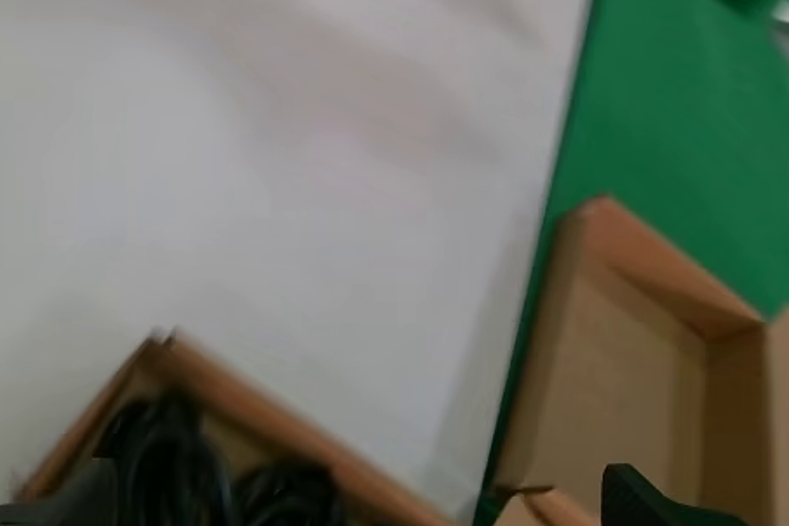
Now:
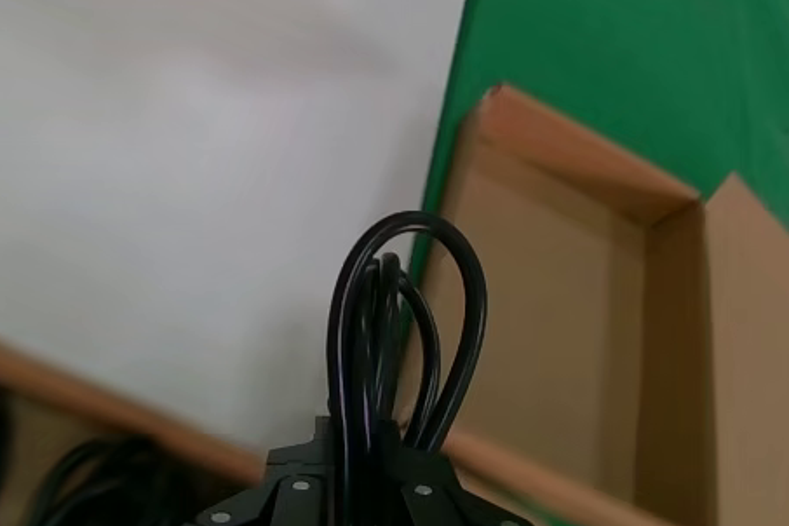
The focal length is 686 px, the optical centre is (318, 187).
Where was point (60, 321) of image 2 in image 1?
[237, 352]
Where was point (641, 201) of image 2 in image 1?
[709, 316]
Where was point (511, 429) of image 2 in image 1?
[591, 508]
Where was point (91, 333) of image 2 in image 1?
[261, 367]
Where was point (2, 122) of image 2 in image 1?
[197, 168]
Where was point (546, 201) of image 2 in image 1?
[625, 304]
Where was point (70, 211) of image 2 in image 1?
[247, 255]
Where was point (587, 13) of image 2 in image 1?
[664, 137]
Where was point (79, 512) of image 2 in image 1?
[272, 524]
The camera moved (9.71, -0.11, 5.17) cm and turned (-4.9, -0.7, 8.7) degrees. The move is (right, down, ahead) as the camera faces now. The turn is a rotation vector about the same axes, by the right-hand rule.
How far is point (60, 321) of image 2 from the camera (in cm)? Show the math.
In image 1: (237, 352)
Lens distortion: small
Corrected for the turn = (237, 352) rotated by (4.9, 0.7, -8.7) degrees = (268, 301)
Parallax in x = 268 - 60 = 208 px
Pixels from centre = 268 - 318 = -50 px
Depth = (focal length · move right - pixels from centre · move ahead) / parallax = (686 · 9.71 - (-50) · 5.17) / 208 = (6661.06 - (-258.5)) / 208 = 6919.56 / 208 = 33.3 cm
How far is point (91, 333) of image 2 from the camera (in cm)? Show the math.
In image 1: (261, 367)
Lens distortion: small
Corrected for the turn = (261, 367) rotated by (4.9, 0.7, -8.7) degrees = (293, 311)
Parallax in x = 293 - 91 = 202 px
Pixels from centre = 293 - 318 = -25 px
Depth = (focal length · move right - pixels from centre · move ahead) / parallax = (686 · 9.71 - (-25) · 5.17) / 202 = (6661.06 - (-129.25)) / 202 = 6790.31 / 202 = 33.6 cm
